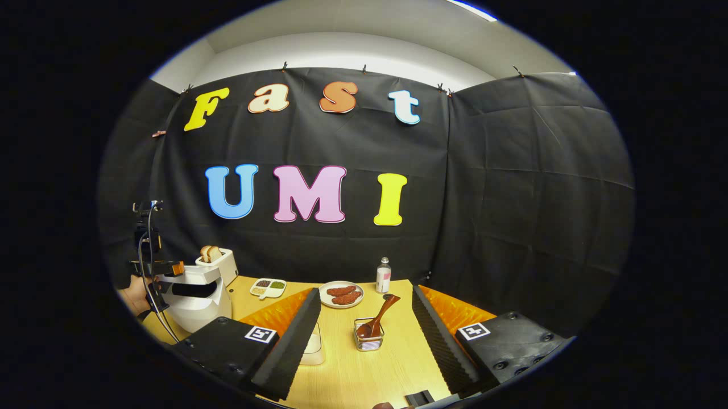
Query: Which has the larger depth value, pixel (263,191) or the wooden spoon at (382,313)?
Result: Pixel (263,191)
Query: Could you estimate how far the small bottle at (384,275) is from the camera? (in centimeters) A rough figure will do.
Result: 70 centimeters
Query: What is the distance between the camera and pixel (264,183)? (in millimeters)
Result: 798 millimeters
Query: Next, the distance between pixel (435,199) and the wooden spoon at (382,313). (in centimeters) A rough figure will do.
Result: 79 centimeters
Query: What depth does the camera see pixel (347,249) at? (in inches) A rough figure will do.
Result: 36 inches
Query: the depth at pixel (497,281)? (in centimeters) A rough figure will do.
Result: 64 centimeters
